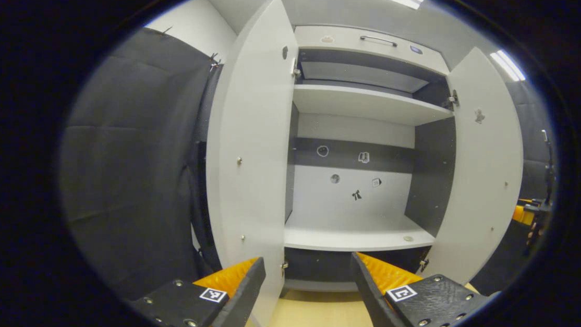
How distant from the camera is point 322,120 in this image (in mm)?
631

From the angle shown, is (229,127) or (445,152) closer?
(229,127)

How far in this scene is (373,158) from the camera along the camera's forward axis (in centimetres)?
59.6

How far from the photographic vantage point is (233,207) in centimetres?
16.3

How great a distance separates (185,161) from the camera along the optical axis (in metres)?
0.893

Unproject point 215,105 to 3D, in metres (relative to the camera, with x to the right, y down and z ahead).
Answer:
(-0.069, -0.061, 0.134)

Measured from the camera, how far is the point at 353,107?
48.8cm

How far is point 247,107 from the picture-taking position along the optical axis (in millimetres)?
177

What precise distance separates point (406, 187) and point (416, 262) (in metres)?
0.357

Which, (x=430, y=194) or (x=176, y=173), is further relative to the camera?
(x=176, y=173)

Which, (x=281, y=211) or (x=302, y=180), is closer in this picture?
(x=281, y=211)

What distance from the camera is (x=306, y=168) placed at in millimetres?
654

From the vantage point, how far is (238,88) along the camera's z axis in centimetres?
15.0

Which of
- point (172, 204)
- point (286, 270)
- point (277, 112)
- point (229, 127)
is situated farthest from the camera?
point (172, 204)

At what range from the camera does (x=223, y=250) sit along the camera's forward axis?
14.2cm

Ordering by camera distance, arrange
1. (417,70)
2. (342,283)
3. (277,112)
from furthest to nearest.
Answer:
(342,283) → (417,70) → (277,112)

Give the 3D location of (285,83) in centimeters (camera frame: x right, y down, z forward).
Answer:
(-1.4, -18.5, 30.5)

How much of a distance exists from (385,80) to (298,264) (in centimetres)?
87.5

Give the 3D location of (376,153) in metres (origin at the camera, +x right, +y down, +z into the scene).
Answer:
(0.337, -0.051, 0.592)

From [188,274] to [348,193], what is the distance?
3.682 feet

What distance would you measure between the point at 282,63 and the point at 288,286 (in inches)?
26.98

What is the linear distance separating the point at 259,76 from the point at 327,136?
477 mm

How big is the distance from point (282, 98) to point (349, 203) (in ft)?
1.714
